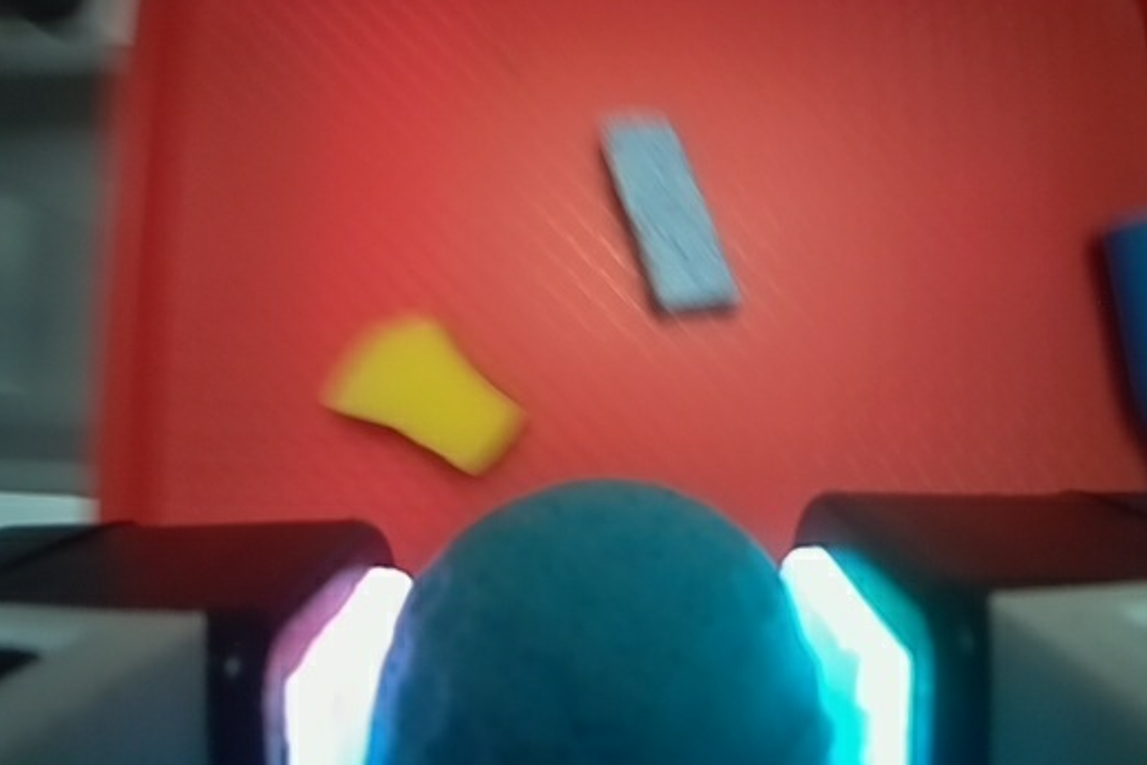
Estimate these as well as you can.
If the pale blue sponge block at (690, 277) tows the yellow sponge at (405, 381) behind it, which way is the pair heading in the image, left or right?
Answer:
Right
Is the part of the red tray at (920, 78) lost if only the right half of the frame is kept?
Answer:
No
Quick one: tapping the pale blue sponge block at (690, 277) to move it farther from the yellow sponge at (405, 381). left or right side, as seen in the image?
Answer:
Left
